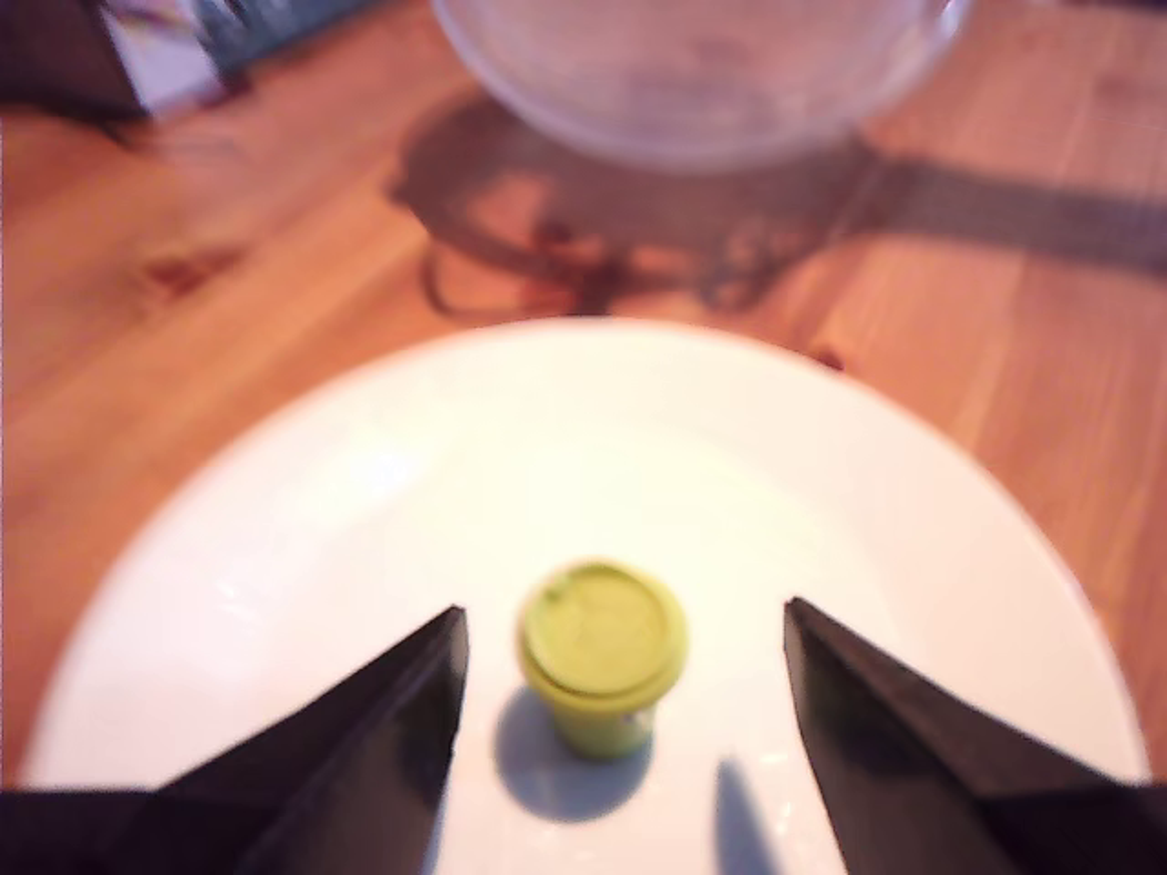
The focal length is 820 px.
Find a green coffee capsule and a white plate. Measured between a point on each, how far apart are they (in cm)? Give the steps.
Green coffee capsule: at (600, 653), depth: about 13.7 cm
White plate: at (365, 494), depth: about 20.0 cm
Offset across the image: about 6.2 cm
Depth offset = 20.0 - 13.7 = 6.3 cm
Distance = sqrt(offset across the image^2 + depth offset^2) = sqrt(6.2^2 + 6.3^2) = 8.8 cm
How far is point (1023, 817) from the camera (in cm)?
6.8
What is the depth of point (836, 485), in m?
0.201
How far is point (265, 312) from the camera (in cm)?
26.9
